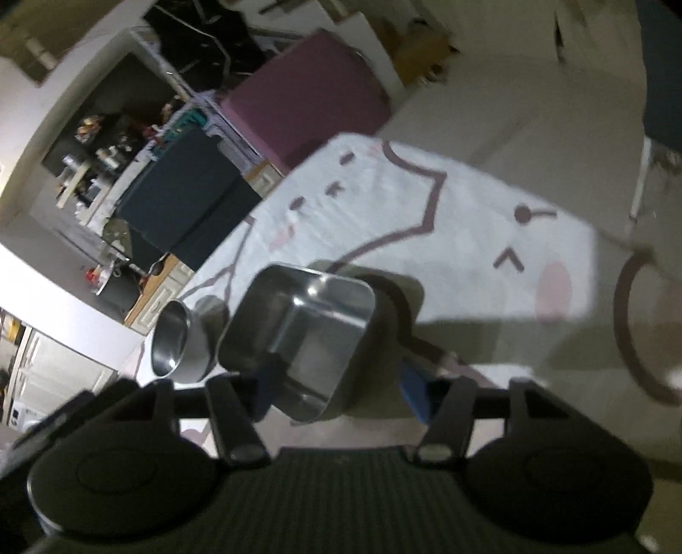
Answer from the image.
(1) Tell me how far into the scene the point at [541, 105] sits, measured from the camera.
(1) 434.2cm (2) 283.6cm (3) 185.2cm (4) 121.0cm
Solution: (4)
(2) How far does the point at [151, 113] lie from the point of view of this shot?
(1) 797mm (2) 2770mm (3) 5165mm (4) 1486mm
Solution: (4)
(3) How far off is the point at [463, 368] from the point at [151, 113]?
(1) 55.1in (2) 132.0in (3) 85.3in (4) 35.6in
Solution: (3)
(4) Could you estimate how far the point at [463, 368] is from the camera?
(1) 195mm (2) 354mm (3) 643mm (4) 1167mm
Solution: (1)
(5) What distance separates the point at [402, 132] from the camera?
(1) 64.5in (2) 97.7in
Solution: (1)
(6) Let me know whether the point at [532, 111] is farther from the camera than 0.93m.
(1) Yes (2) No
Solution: (1)
